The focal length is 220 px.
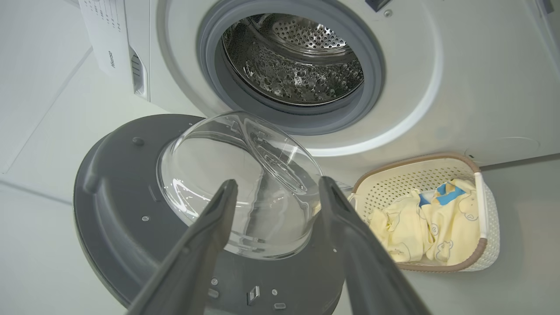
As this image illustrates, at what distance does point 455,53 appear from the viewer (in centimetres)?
24.6

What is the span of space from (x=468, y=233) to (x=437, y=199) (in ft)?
0.295

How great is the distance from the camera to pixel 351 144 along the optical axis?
20.84 inches

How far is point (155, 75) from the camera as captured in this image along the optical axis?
0.451 metres

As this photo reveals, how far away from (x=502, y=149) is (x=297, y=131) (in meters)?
0.394

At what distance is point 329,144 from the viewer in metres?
0.561

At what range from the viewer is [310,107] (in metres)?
0.514

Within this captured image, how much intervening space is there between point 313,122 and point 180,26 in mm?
320

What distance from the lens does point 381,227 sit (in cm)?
55.0

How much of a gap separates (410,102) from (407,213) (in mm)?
290

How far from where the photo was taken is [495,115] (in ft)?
1.020

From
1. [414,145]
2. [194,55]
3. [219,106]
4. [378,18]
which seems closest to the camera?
[378,18]

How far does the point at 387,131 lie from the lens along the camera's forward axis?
45.0 cm

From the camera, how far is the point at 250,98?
0.494 meters

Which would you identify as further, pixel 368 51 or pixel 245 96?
pixel 245 96

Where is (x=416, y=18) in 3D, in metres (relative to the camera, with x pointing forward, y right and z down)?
(0.236, 0.155, -0.153)

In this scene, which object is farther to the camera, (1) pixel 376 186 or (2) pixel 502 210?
(1) pixel 376 186

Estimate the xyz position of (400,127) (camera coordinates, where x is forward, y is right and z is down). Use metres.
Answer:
(0.417, 0.236, -0.053)

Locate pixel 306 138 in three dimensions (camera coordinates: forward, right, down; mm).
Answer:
(558, 74, -43)

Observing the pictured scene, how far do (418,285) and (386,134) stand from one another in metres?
0.355

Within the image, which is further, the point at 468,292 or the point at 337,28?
the point at 468,292

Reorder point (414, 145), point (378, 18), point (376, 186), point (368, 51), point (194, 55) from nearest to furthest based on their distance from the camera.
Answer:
point (378, 18)
point (368, 51)
point (194, 55)
point (414, 145)
point (376, 186)

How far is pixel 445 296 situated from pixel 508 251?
0.150 metres
